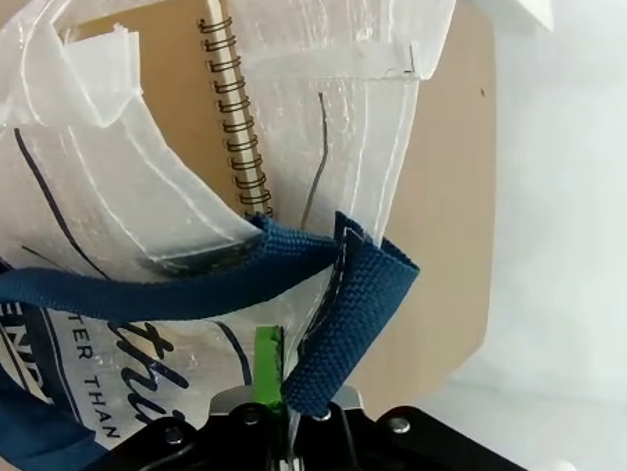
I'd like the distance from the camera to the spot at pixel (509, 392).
133.5 centimeters
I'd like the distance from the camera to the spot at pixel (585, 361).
119.0 centimeters
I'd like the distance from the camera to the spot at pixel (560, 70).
115.7 centimeters
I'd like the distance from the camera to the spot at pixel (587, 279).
117.7 centimeters
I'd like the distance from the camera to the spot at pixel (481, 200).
79.8 centimeters
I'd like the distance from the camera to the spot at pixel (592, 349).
117.6 centimeters
